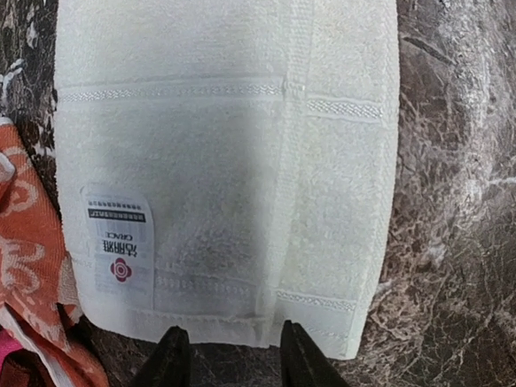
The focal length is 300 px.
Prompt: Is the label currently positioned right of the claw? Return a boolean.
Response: false

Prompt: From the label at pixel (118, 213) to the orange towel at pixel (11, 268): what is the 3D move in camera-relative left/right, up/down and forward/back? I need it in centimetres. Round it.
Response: left 7 cm, down 3 cm, forward 1 cm

